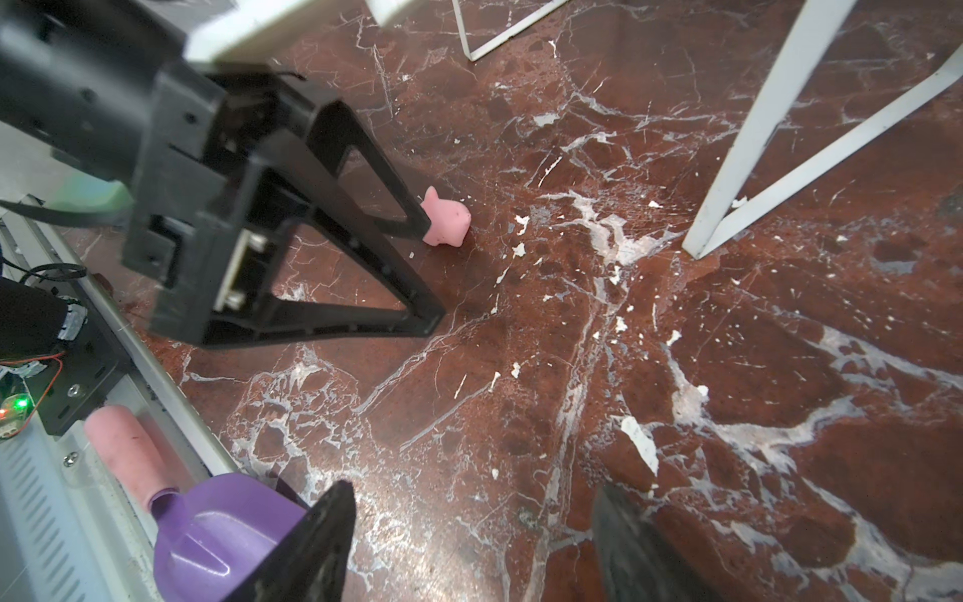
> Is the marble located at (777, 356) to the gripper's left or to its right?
right
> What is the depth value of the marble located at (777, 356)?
~7.0 inches
